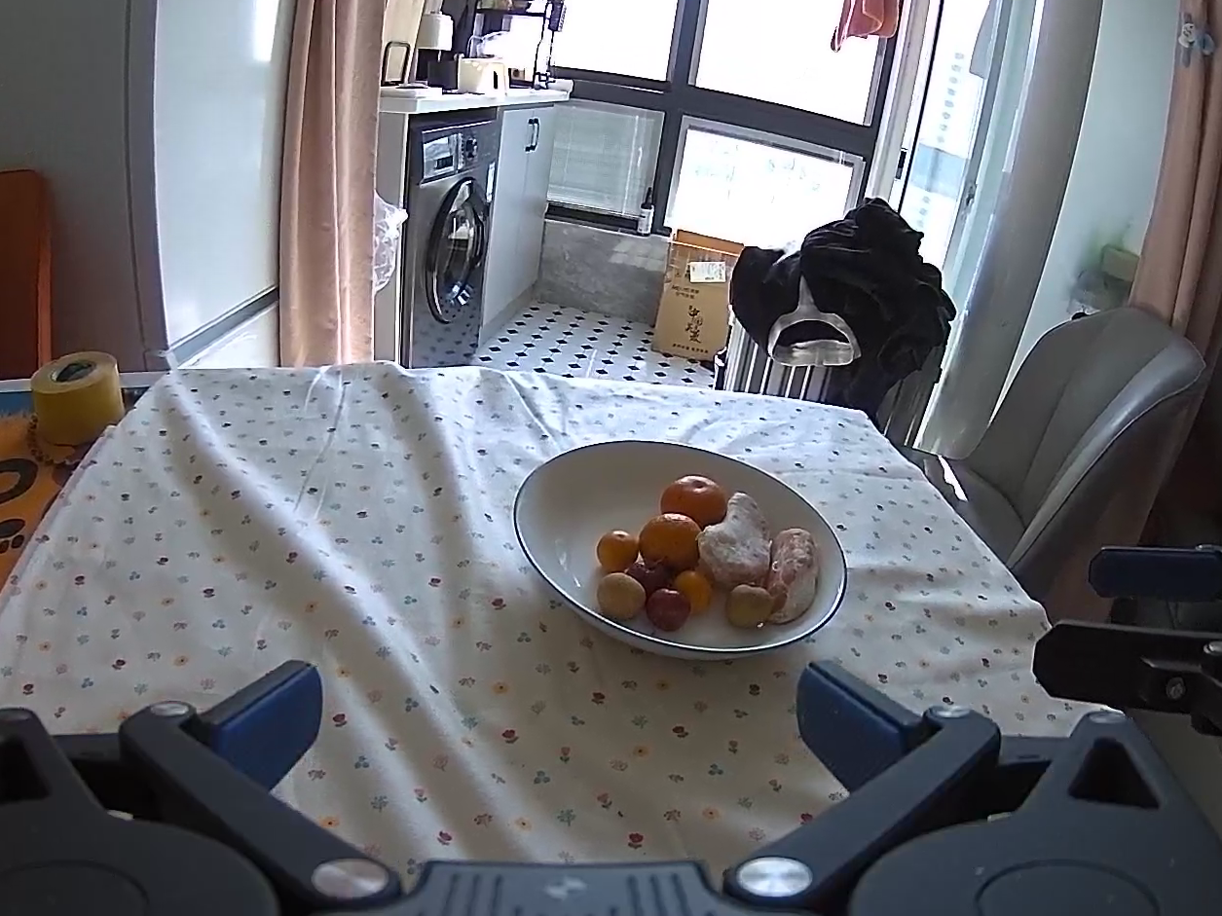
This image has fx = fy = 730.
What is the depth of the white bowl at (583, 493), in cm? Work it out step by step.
Physical span ≈ 20.5 cm
Edge pixels: (514, 513), (845, 589)
Apparent span = sqrt((845 - 514)^2 + (589 - 513)^2) = 340 px
Distance = focal length * physical span / apparent span = 730 * 20.5 / 340 = 44.0 cm
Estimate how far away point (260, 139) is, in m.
1.064
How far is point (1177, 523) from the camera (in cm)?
106.9
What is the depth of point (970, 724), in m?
0.084
